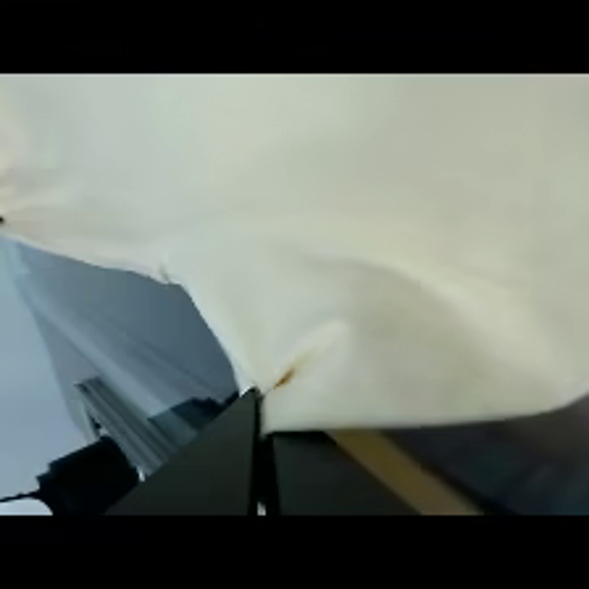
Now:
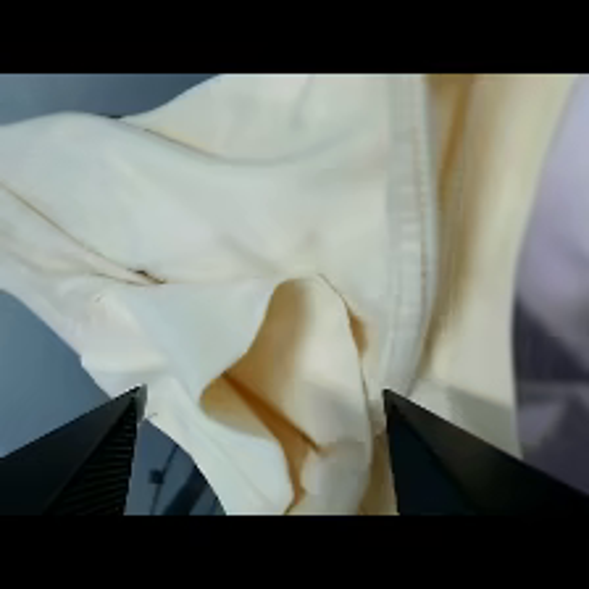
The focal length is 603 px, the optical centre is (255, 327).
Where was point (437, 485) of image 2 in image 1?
on the gripper
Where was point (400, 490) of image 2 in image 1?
on the gripper
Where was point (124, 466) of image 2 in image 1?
on the gripper
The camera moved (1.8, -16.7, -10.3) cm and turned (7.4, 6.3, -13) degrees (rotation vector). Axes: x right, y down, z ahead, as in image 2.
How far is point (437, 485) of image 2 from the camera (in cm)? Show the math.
Match in image 1: it moves with the camera, so can't triangulate
Depth ≈ 15.1 cm
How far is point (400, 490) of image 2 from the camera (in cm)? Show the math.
Match in image 1: it moves with the camera, so can't triangulate
Depth ≈ 18.1 cm
